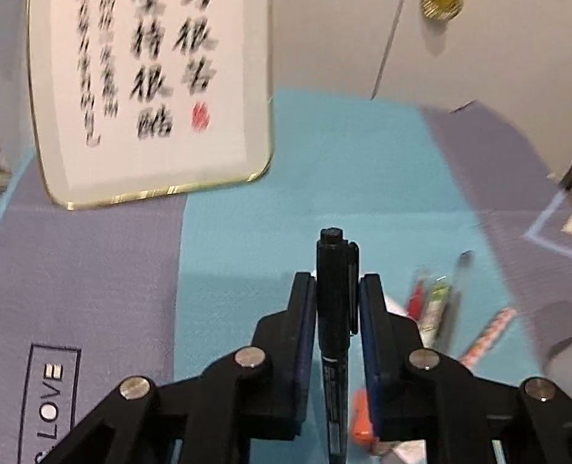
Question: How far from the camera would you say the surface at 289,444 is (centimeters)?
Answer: 18.8 cm

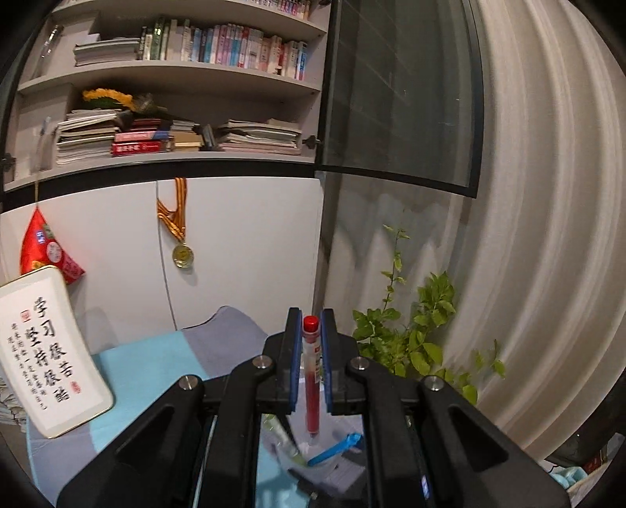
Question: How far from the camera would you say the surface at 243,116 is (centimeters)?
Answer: 79.3 cm

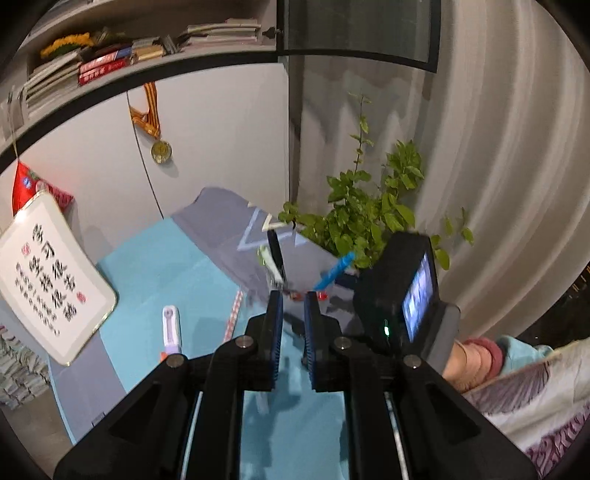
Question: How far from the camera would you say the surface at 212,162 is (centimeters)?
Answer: 65.2 cm

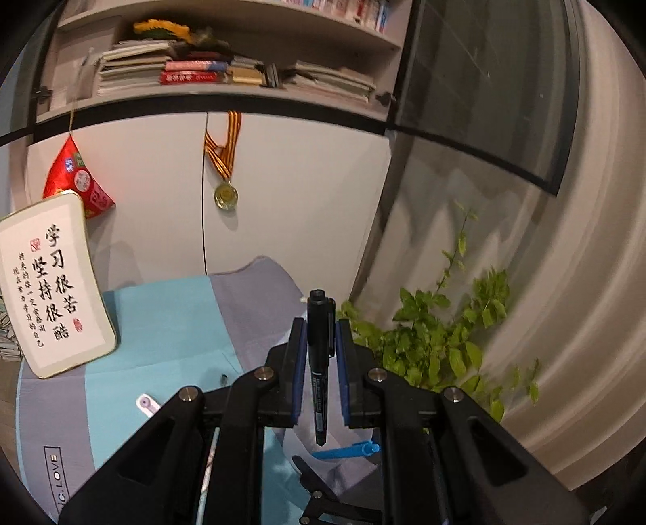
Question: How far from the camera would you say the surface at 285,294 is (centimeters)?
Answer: 45.8 cm

